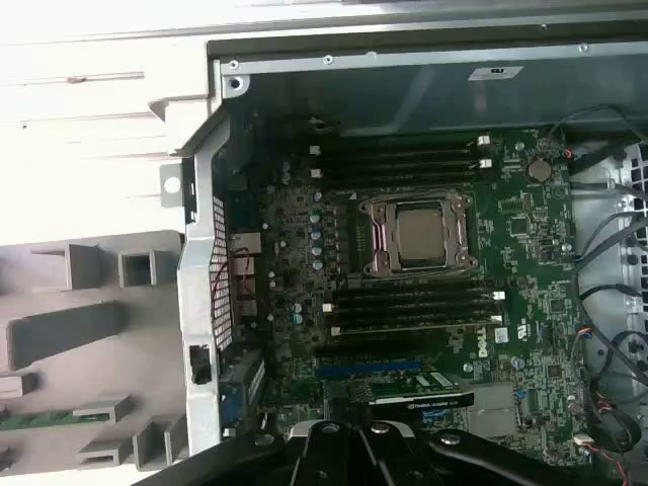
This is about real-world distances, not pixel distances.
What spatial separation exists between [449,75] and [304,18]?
0.646 feet

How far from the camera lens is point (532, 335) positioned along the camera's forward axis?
359 mm

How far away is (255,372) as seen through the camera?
297 mm

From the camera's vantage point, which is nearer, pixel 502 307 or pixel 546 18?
pixel 502 307

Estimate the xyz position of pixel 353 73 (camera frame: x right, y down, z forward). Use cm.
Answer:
(1.9, -10.5, 23.8)

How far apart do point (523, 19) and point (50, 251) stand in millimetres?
475

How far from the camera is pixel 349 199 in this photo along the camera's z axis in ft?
1.179

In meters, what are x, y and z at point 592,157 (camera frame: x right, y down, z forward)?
(0.256, -0.087, 0.376)

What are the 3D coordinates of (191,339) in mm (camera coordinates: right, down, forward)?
(-66, 46, 204)

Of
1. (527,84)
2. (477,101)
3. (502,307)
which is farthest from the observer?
(502,307)

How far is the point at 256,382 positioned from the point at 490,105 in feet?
0.909

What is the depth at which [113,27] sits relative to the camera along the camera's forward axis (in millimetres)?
379

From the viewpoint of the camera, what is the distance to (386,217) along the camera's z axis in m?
0.354

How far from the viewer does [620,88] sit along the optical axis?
0.950ft

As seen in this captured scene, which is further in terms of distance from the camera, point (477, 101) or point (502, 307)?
point (502, 307)

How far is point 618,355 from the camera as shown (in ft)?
1.164

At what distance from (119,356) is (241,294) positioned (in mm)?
132

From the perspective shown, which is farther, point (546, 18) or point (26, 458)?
point (546, 18)

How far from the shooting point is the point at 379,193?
1.180 feet

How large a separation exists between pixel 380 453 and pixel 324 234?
26.1cm

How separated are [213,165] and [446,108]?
0.622 feet

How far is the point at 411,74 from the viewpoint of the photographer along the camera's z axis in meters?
0.248

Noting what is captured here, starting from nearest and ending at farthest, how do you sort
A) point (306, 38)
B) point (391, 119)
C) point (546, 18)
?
point (306, 38) → point (391, 119) → point (546, 18)
